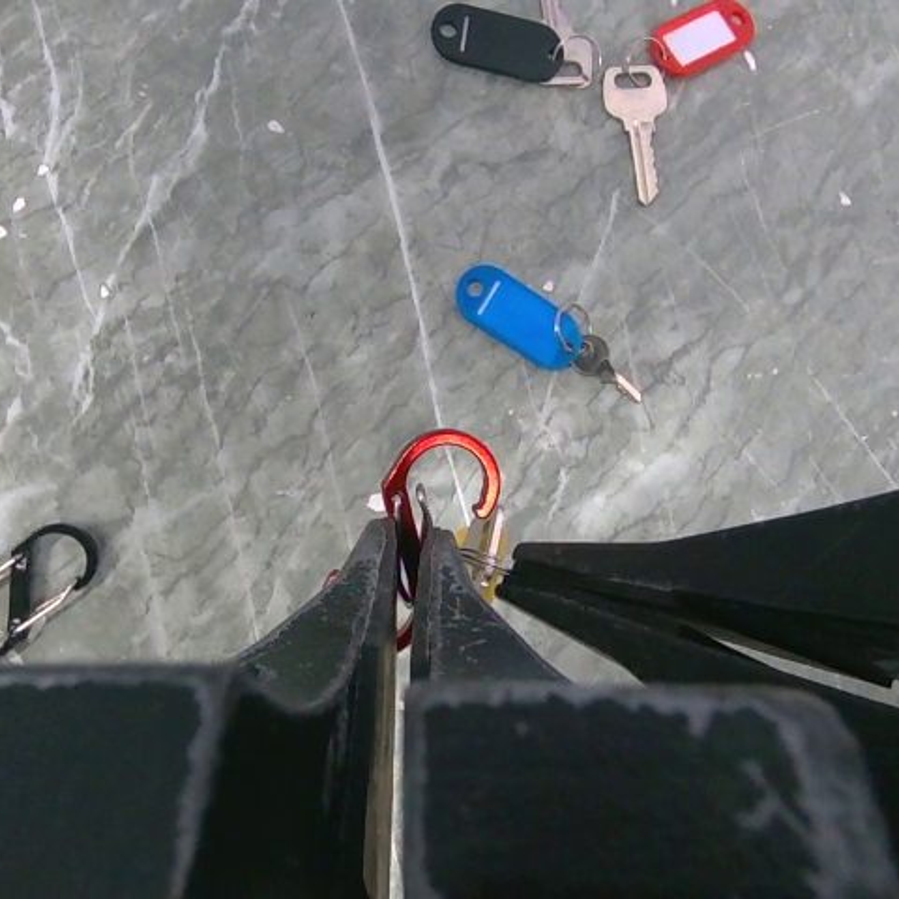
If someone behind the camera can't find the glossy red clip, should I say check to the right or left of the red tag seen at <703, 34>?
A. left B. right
A
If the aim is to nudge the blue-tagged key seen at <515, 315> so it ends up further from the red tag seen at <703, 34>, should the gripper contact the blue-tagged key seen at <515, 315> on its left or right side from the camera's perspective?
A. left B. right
B
